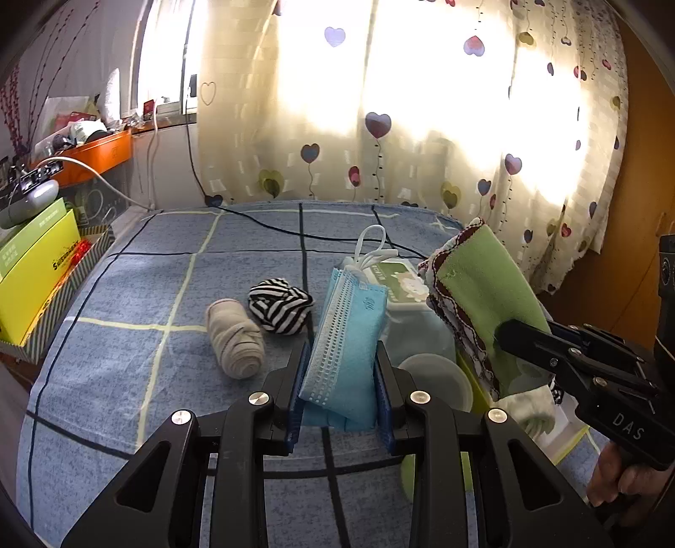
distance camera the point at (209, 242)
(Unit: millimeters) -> 400 mm
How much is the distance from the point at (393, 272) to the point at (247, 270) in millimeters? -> 200 mm
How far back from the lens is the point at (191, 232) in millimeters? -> 416 mm
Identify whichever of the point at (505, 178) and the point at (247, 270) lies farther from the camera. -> the point at (505, 178)
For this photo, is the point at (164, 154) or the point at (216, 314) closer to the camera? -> the point at (216, 314)
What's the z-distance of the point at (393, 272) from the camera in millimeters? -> 281 mm
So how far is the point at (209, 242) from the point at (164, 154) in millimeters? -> 333 mm
